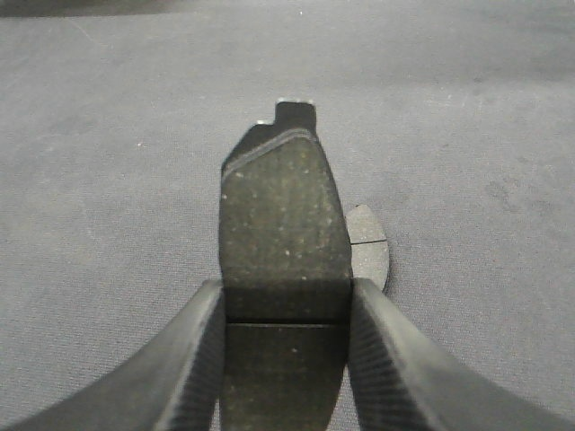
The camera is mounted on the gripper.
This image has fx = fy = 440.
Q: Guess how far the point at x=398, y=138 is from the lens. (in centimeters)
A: around 52.3cm
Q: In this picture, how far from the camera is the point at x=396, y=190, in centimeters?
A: around 46.0cm
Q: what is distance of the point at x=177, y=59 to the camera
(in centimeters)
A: around 73.4cm
